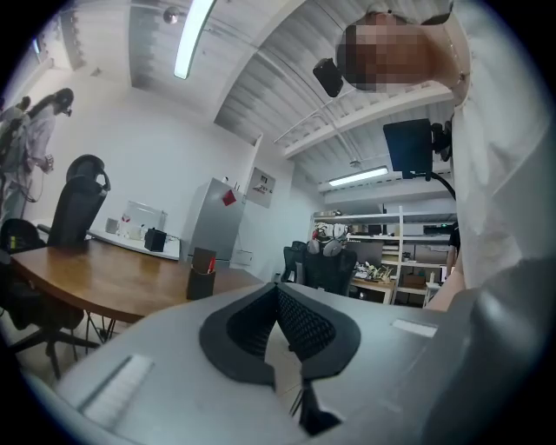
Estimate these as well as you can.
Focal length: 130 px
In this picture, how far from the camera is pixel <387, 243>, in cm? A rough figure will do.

204

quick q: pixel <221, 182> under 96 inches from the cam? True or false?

True

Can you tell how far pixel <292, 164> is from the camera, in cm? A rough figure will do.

287

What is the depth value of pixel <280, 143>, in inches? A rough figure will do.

102

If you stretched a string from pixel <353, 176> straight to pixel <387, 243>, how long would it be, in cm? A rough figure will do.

145

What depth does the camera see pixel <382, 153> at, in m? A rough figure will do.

2.06

